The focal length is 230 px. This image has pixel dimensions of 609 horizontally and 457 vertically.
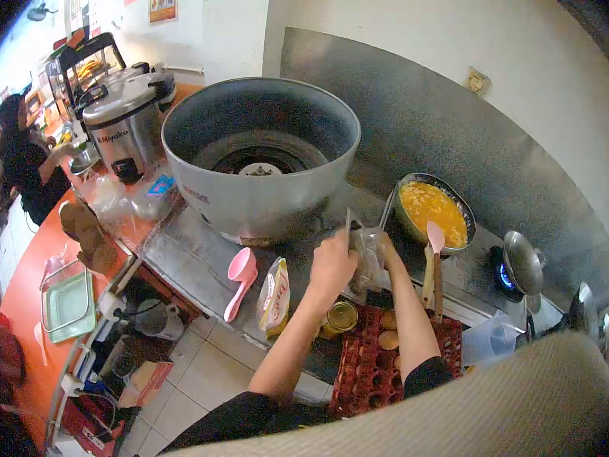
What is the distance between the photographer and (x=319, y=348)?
0.51 meters

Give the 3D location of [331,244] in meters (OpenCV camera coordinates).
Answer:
(0.045, 0.028, 0.393)

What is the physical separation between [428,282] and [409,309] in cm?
11.0

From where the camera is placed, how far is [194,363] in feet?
3.86

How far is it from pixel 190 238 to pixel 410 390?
73.5cm

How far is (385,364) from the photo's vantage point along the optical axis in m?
0.42

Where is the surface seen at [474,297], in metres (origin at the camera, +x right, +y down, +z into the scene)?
(0.538, 0.221, 0.578)

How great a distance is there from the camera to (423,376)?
39.2 centimetres

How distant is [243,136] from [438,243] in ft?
2.11

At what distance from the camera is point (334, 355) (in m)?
0.49

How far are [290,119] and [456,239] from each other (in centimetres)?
61.8

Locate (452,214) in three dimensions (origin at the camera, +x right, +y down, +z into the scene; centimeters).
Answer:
(48.2, -4.4, 65.2)

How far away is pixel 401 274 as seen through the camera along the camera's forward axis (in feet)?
1.43

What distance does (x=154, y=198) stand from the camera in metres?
0.64

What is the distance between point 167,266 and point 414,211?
75.8cm

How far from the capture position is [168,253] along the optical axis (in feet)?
2.11

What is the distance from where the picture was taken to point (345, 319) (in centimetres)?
49.9
